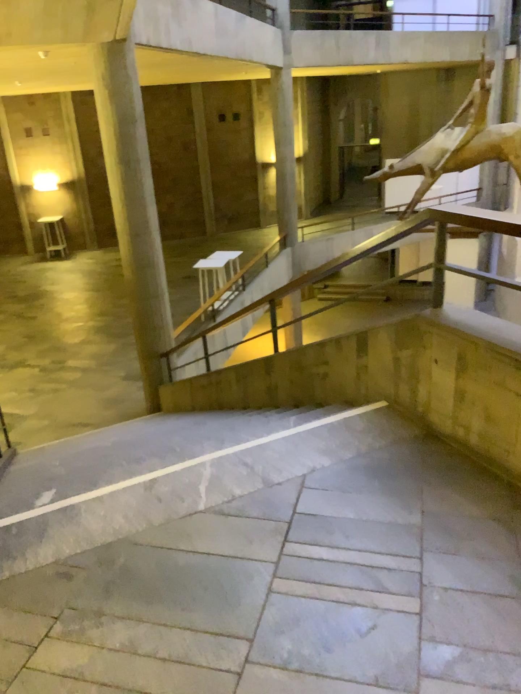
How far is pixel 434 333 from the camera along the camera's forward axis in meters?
2.45

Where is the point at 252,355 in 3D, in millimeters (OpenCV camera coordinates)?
(-55, 124, 4582)

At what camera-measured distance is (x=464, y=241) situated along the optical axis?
7.93 feet

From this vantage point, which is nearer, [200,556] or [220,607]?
[220,607]

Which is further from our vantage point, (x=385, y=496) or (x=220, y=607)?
(x=385, y=496)

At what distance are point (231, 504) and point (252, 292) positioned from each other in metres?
2.16

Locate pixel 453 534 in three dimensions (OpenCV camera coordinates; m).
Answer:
(0.66, 0.66, 1.97)

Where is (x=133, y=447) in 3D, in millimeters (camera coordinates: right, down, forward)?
(-778, 665, 3572)

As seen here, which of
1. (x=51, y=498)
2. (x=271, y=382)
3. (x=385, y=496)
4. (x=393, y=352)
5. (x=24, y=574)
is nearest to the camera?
(x=24, y=574)

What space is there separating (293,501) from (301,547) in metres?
0.25

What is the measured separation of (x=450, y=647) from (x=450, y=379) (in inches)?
43.4

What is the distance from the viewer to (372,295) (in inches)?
121

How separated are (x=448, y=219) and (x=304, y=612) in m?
1.58

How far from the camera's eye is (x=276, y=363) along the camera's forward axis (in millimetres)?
4094

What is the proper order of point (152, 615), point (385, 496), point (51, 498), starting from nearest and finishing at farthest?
point (152, 615) < point (385, 496) < point (51, 498)

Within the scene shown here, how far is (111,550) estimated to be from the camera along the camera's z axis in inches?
79.5

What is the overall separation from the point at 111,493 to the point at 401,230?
174 centimetres

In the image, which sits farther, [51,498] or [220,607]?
[51,498]

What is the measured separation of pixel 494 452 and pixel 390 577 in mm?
723

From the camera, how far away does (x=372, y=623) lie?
65.2 inches

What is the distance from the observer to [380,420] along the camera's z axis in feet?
8.89

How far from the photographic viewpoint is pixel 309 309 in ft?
12.1

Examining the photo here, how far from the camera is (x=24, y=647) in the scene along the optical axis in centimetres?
166
